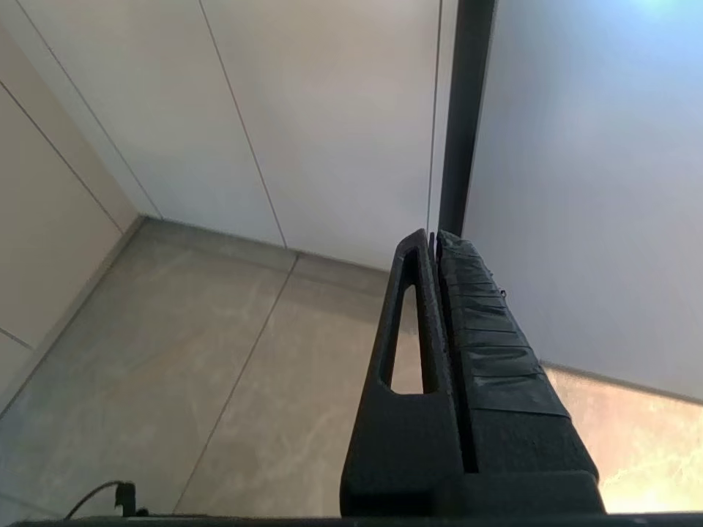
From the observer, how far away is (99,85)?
2.610 feet

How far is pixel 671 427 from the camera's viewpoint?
803mm

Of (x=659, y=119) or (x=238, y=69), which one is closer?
(x=659, y=119)

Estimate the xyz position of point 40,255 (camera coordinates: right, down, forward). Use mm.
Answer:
(-554, -14, 908)

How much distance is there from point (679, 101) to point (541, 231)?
0.23m

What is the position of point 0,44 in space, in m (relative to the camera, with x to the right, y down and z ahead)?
(-0.523, -0.329, 0.767)

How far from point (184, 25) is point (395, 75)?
286 millimetres

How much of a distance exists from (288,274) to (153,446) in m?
0.41

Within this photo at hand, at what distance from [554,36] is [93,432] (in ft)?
3.22

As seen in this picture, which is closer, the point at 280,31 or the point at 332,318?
the point at 280,31

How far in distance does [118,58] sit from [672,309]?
0.89m

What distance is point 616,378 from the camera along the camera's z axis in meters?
0.84

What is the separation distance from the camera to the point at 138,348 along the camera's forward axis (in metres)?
1.00

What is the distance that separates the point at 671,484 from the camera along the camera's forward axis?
763 mm

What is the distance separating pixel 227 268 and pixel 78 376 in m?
0.35

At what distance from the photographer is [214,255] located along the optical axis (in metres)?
1.10

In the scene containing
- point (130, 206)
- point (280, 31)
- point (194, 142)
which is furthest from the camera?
point (130, 206)

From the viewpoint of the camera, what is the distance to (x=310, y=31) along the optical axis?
57.7 cm

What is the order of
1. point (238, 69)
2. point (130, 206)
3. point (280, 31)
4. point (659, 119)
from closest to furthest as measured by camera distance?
point (659, 119), point (280, 31), point (238, 69), point (130, 206)

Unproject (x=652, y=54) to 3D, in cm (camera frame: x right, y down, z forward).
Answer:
(26.0, -18.1, 38.4)

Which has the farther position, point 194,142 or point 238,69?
point 194,142

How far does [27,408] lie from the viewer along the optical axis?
0.96 metres

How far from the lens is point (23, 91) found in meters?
0.81
